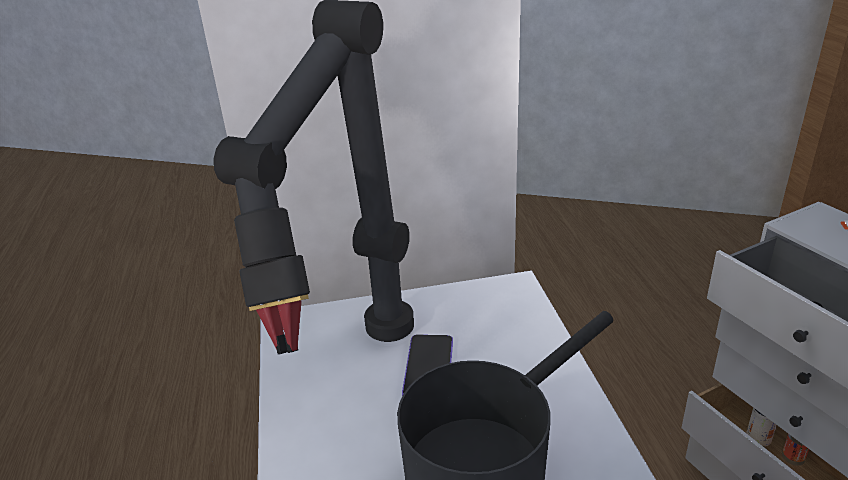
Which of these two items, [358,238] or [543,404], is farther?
[358,238]

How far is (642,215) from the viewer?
3.347m

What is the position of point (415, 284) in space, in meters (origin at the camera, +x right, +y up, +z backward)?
(-0.019, -0.098, -1.505)

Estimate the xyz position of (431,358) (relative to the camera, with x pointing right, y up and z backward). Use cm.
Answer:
(1.3, -19.9, -114.6)

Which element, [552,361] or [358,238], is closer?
[552,361]

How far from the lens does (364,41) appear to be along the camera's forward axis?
35.37 inches

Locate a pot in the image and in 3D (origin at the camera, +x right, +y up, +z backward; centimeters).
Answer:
(482,417), at (8.8, -26.7, -102.8)

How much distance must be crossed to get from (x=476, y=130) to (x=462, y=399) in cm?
56.3

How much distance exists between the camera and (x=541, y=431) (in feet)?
3.069

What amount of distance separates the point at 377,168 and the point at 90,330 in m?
2.232

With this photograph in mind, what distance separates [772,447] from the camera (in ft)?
6.230

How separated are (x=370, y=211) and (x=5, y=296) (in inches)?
104.55

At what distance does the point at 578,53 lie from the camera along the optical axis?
10.306ft

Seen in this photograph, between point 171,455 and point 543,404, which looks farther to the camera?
point 171,455

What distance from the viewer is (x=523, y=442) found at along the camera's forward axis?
0.988 meters

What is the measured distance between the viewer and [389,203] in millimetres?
1082

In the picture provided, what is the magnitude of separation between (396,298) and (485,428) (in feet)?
0.919

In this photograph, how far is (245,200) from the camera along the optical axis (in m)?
0.914
